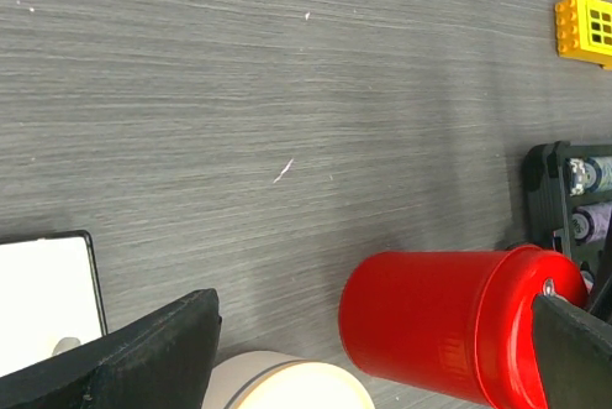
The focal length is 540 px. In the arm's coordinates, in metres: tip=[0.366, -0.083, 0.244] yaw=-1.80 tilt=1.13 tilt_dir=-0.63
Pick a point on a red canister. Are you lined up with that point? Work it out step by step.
Red canister: at (439, 325)
Spot straight below the gripper: (136, 295)
Offset right in the image ~ 0.156 m
Offset up in the image ~ -0.018 m
Image right, in the arm's axes = (cos(yaw), sin(yaw)) = (cos(-1.80), sin(-1.80)) = (-0.227, -0.974)
Image up, in the arm's axes = (-sin(yaw), cos(yaw)) = (0.974, -0.227)
Move = offset right * image right + offset up * image up = 0.156 * (-0.227, -0.974) + (-0.018) * (0.974, -0.227) = (-0.053, -0.148) m
Goal = tip + move = (0.366, -0.083) + (-0.053, -0.148) = (0.313, -0.231) m
Length of the move = sqrt((-0.053)**2 + (-0.148)**2) = 0.157 m
Lined up (within 0.02 m)? 0.157 >= 0.02, so no
